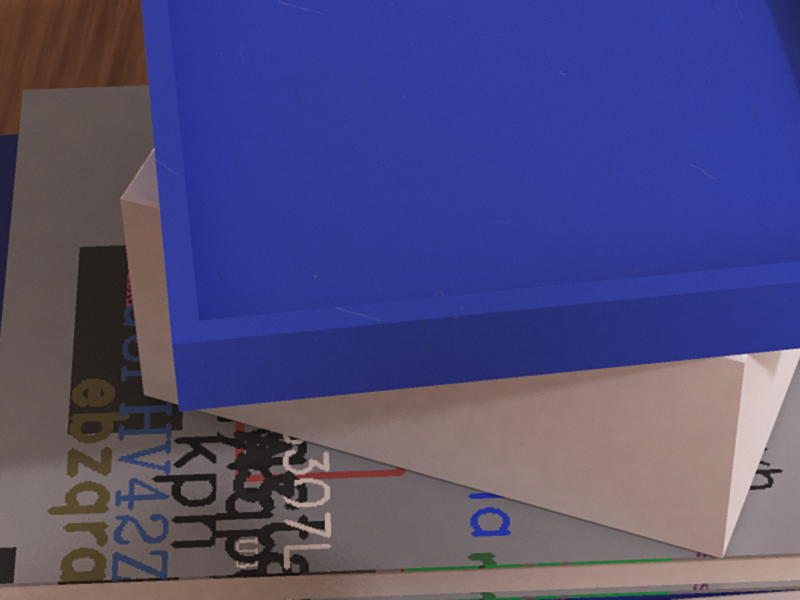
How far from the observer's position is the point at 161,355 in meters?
0.532

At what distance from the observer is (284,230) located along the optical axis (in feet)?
1.612

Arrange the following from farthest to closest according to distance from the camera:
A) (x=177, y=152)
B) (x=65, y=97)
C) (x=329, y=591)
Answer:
(x=65, y=97)
(x=329, y=591)
(x=177, y=152)

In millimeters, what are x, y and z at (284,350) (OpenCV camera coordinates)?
(-20, 9, 457)

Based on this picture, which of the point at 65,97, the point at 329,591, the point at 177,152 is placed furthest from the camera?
the point at 65,97

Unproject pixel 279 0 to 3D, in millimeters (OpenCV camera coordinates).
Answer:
(-24, -60, 538)

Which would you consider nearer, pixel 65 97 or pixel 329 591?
pixel 329 591

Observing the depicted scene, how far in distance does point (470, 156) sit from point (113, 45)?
0.718ft

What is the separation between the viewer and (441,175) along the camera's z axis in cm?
50.1

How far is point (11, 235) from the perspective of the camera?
57.7 cm

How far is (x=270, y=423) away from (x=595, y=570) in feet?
0.234

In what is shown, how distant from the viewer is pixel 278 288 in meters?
0.481

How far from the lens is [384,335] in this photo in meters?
0.457

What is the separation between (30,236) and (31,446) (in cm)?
6.0

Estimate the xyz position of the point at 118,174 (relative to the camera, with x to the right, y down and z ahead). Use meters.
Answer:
(-0.062, -0.028, 0.590)

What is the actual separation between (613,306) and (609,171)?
0.161ft

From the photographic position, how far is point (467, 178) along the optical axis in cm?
50.0

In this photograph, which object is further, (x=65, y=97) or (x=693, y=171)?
(x=65, y=97)

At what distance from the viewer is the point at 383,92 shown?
0.518m

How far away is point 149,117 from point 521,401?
142mm

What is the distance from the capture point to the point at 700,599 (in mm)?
524

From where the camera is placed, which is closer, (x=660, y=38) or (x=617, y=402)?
(x=617, y=402)
